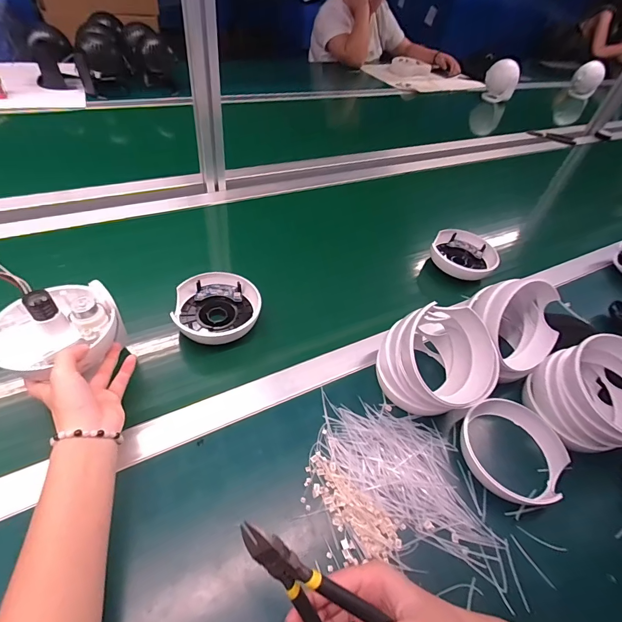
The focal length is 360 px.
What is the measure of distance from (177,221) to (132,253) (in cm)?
10.3

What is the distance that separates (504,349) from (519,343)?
0.087ft

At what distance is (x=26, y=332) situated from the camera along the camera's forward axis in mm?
381

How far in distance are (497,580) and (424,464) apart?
11.6 cm

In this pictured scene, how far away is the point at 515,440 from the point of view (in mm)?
457

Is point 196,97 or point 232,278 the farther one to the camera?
point 196,97

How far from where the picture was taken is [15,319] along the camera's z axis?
0.389 m

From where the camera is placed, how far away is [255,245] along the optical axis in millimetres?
986

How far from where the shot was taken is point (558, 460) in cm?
41.5

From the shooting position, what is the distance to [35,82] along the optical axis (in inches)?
40.24

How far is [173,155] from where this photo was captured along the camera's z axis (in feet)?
4.060

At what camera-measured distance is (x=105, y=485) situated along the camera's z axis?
30.1cm

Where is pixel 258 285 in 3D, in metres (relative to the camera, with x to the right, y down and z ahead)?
(-0.148, -0.071, 1.010)

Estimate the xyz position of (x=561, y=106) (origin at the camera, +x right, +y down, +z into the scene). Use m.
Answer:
(1.301, -1.061, 1.859)

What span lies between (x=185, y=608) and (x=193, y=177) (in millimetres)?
714

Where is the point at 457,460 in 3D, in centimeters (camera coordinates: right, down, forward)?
(16.9, 17.4, 41.4)

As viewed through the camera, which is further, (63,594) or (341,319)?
(341,319)

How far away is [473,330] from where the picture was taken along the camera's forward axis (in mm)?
431

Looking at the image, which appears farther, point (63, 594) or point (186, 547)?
point (186, 547)

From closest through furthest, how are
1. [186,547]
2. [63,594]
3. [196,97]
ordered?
[63,594] → [186,547] → [196,97]

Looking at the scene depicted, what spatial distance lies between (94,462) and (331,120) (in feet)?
5.674

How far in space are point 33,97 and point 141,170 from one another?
0.339 m

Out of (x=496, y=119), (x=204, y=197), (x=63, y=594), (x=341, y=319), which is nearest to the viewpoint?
(x=63, y=594)
